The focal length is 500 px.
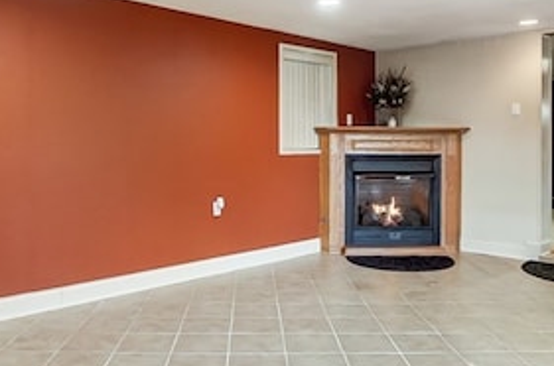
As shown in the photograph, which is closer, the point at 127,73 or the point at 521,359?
the point at 521,359

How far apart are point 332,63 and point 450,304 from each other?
2827 mm

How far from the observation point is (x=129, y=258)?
3.81 meters

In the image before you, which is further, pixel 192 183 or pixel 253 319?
pixel 192 183

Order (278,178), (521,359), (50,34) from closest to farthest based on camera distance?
(521,359) < (50,34) < (278,178)

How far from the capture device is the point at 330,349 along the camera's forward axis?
2844 millimetres

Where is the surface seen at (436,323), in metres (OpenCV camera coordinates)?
(0.99, 0.86, 3.28)

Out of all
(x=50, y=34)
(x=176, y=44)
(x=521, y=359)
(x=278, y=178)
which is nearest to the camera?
(x=521, y=359)

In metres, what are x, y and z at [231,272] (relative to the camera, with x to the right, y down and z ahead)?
(-0.42, 0.76, 4.45)

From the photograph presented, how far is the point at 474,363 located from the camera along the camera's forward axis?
271 cm

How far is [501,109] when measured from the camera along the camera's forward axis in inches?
202

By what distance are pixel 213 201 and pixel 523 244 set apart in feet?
10.1

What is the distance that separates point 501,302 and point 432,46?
2.97 meters

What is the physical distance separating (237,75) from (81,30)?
1.47m

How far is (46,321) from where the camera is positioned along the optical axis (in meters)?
3.17

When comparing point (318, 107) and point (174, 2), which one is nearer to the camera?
point (174, 2)

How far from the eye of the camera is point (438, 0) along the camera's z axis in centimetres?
375

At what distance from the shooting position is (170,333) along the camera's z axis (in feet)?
9.91

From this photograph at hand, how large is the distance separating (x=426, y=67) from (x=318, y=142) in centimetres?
155

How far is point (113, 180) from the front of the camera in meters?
3.68

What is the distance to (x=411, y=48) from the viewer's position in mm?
5649

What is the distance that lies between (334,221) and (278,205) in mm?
704

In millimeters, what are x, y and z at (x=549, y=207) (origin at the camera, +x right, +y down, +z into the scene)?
(2730, 214, 5226)
